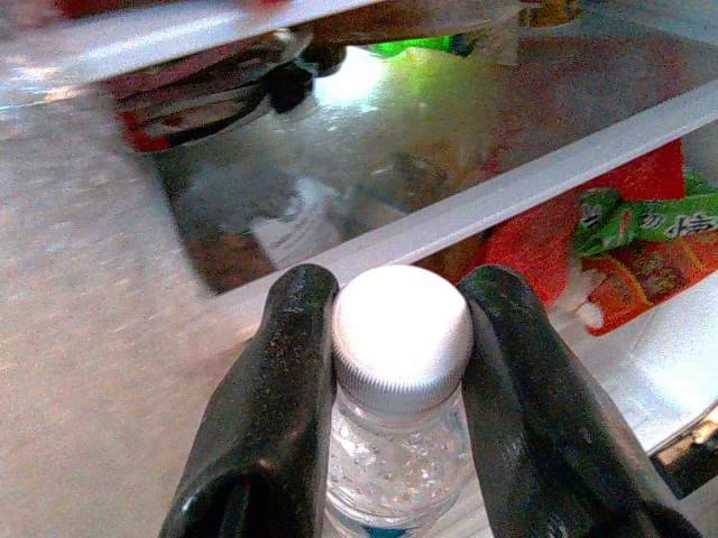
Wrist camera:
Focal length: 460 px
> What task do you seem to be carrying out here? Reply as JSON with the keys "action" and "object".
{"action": "holding and moving near open shelves", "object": "clear bottle"}
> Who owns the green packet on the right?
I can't tell who owns it from a photo.
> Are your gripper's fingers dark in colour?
Yes, they're black.
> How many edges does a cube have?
A cube has twelve edges.
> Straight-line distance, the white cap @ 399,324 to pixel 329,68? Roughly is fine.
0.45 m
